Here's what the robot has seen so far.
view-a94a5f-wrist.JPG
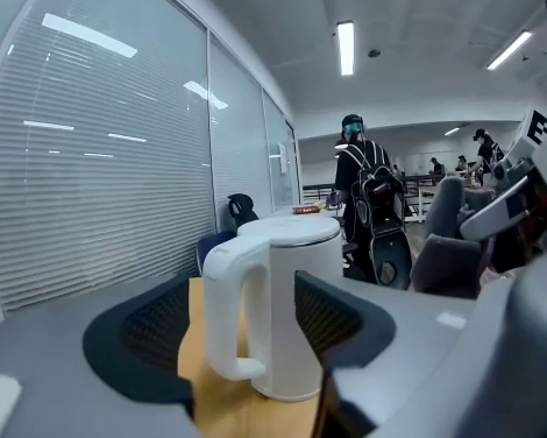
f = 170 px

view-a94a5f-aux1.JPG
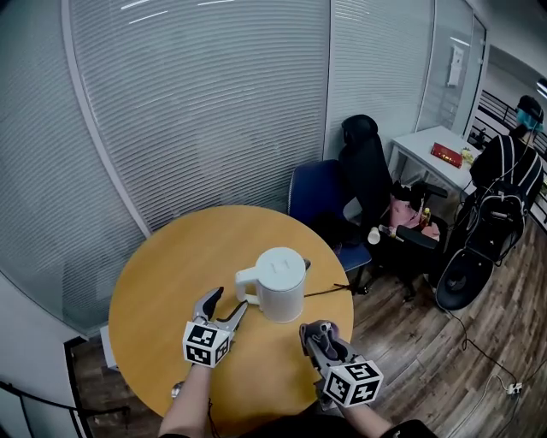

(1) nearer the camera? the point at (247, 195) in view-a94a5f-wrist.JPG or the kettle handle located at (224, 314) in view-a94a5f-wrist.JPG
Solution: the kettle handle located at (224, 314) in view-a94a5f-wrist.JPG
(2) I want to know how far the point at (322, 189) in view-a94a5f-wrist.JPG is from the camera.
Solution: 4687 mm
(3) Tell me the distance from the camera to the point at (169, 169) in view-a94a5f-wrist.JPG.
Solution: 739 mm
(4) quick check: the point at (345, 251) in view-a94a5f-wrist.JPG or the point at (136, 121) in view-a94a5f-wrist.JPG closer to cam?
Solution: the point at (136, 121) in view-a94a5f-wrist.JPG
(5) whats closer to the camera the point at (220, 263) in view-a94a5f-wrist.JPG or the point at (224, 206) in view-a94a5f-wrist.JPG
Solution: the point at (220, 263) in view-a94a5f-wrist.JPG
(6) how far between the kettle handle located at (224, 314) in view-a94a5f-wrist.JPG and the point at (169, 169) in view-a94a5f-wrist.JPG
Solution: 820 mm
